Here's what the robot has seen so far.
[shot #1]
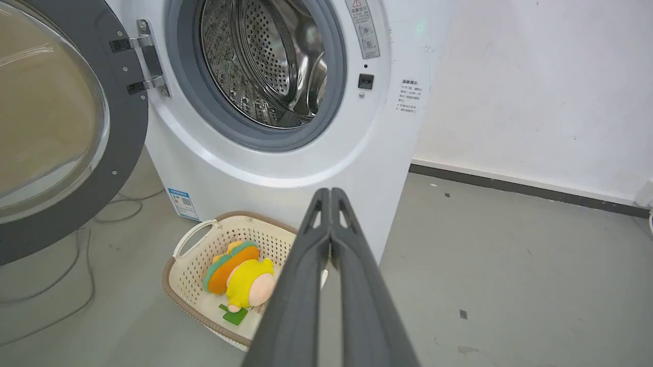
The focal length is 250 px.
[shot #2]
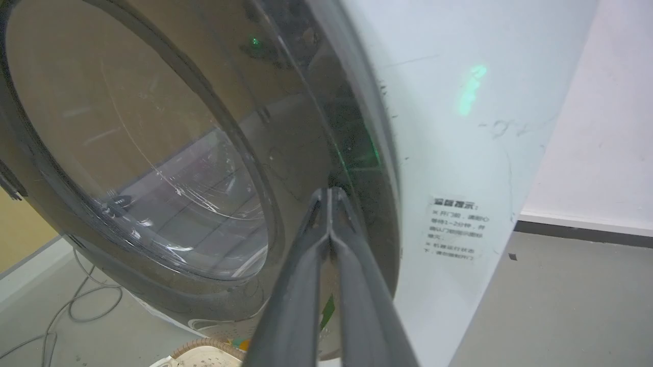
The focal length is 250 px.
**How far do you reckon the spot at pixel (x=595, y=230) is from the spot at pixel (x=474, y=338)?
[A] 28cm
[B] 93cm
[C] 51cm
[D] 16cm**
[C] 51cm

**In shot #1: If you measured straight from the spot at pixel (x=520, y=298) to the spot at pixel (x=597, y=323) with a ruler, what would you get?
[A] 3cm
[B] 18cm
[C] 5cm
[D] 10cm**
[B] 18cm

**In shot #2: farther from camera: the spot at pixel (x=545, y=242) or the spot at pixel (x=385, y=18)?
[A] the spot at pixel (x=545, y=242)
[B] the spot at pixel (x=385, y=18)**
[A] the spot at pixel (x=545, y=242)

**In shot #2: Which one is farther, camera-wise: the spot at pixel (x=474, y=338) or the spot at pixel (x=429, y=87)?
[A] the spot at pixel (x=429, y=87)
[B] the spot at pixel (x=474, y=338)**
[B] the spot at pixel (x=474, y=338)

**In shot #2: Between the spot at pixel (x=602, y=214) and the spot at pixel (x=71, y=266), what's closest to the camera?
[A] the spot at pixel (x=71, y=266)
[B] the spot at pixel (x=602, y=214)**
[B] the spot at pixel (x=602, y=214)

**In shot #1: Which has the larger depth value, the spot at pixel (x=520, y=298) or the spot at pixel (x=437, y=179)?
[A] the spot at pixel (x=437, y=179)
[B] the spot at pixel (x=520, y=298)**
[A] the spot at pixel (x=437, y=179)

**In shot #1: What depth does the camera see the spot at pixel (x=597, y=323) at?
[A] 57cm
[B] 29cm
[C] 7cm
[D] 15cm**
[A] 57cm

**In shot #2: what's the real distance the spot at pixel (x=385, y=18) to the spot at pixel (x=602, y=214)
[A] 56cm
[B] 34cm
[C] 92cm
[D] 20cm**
[C] 92cm

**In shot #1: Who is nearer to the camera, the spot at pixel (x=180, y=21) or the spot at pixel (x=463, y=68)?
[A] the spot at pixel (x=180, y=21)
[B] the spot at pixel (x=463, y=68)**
[A] the spot at pixel (x=180, y=21)

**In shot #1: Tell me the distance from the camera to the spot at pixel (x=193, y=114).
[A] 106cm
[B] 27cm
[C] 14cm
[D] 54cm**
[D] 54cm

